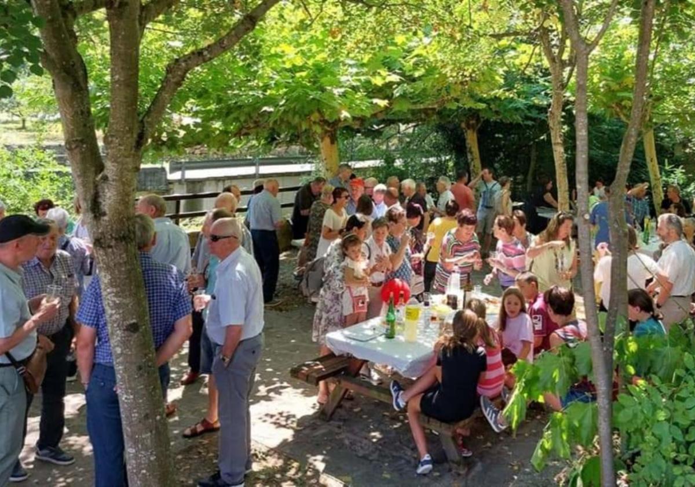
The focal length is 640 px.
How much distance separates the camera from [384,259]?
6.48 metres

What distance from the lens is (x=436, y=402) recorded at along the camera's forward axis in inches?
177

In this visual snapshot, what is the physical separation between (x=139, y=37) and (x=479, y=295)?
13.8 feet

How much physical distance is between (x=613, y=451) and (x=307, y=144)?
9.16 metres

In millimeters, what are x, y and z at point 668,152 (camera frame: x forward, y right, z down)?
(16875, 8483, -2394)

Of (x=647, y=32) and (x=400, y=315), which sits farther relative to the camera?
(x=400, y=315)

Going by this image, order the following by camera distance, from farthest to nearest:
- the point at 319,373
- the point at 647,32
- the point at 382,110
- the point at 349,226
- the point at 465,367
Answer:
the point at 382,110, the point at 349,226, the point at 319,373, the point at 465,367, the point at 647,32

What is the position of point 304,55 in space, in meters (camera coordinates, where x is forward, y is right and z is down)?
(9.39, -0.63, -2.76)

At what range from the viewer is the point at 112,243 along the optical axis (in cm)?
291

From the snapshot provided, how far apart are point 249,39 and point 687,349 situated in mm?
5509

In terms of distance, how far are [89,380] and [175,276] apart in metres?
0.72

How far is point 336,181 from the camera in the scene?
33.3ft

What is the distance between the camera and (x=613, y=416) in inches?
104

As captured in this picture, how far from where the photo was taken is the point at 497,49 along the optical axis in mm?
10133

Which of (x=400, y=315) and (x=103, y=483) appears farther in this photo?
(x=400, y=315)

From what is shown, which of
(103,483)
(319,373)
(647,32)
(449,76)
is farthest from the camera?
(449,76)

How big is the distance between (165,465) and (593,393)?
2.36 meters

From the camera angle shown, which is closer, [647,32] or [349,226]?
[647,32]

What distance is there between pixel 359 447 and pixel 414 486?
0.65 m

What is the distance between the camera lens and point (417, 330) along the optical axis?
5422 mm

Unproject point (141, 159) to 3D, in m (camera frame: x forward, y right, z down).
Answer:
(3.12, -1.01, -0.41)

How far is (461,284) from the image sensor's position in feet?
22.4

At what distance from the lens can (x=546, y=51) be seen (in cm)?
787
